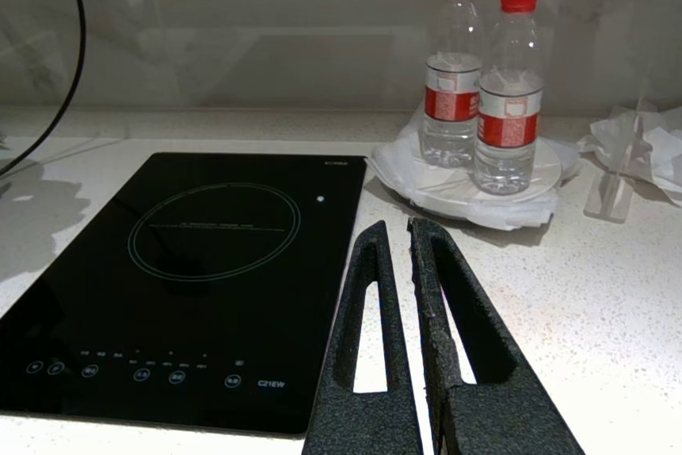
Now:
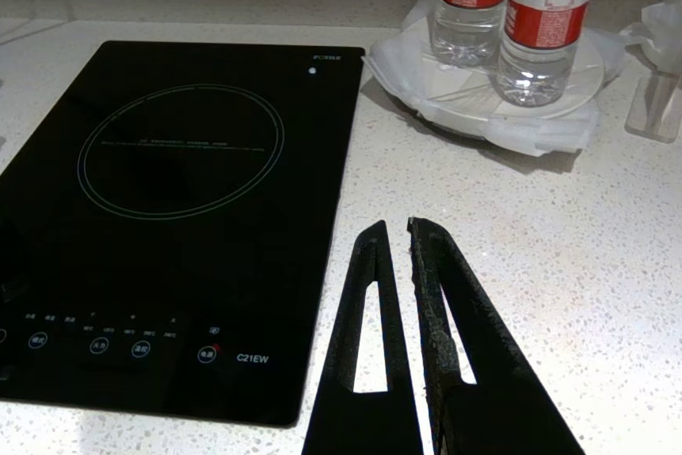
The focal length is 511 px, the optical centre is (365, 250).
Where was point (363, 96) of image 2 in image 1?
[366, 191]
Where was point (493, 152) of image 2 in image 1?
[473, 231]
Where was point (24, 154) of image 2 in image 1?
[84, 233]
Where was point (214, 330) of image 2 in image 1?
[239, 363]
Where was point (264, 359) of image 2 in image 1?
[281, 384]
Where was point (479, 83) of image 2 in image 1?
[460, 178]
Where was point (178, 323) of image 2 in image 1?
[208, 357]
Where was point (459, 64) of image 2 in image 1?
[444, 165]
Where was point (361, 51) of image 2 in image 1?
[364, 157]
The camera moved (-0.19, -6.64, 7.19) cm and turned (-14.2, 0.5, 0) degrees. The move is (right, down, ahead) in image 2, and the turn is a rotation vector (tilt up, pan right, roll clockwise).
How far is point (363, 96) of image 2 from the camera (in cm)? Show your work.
In image 1: (366, 191)
Lens distortion: small
Corrected for the turn = (366, 191) rotated by (14.2, -0.5, 0) degrees = (361, 56)
Shift in y = 56 - 96 = -40 px
Pixels from centre = 56 - 250 = -194 px
Depth = (focal length * move down - pixels from centre * move ahead) / shift = (511 * (-6.64) - (-194) * 7.19) / (-40) = (-3393.04 - (-1394.86)) / (-40) = -1998.18 / (-40) = 50.0 cm
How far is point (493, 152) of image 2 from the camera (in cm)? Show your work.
In image 1: (473, 231)
Lens distortion: small
Corrected for the turn = (473, 231) rotated by (14.2, -0.5, 0) degrees = (473, 100)
Shift in y = 100 - 152 = -52 px
Pixels from centre = 100 - 250 = -150 px
Depth = (focal length * move down - pixels from centre * move ahead) / shift = (511 * (-6.64) - (-150) * 7.19) / (-52) = (-3393.04 - (-1078.5)) / (-52) = -2314.54 / (-52) = 44.5 cm
